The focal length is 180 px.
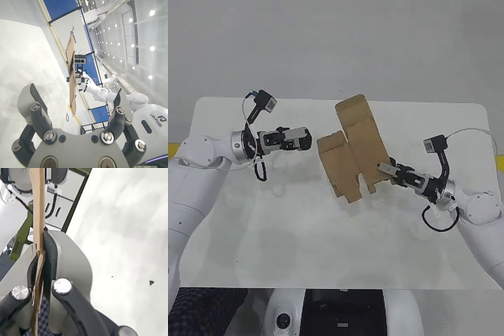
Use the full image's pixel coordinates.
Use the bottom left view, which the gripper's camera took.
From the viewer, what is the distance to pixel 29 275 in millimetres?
95

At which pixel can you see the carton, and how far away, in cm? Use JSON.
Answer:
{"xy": [37, 176], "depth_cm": 10.7}

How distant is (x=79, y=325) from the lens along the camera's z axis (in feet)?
0.243

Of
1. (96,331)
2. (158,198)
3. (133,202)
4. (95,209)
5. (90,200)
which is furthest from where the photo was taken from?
(90,200)

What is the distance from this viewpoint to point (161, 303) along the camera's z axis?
243 millimetres

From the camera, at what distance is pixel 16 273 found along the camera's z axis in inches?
3.71

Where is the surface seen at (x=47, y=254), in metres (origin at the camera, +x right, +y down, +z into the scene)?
(-0.023, 0.001, 0.113)

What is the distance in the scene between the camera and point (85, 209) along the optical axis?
0.567 metres

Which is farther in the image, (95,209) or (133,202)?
(95,209)

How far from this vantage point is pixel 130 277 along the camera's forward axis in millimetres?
308

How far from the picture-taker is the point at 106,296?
0.355m

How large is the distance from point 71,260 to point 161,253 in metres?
0.198

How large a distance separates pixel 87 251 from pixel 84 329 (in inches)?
16.11

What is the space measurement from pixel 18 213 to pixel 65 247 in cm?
35.8

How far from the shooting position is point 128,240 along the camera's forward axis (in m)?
0.338

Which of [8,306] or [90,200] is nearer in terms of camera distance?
[8,306]

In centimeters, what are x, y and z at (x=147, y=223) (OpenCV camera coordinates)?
(10.3, -4.8, 30.6)

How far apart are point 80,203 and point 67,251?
1.804 ft
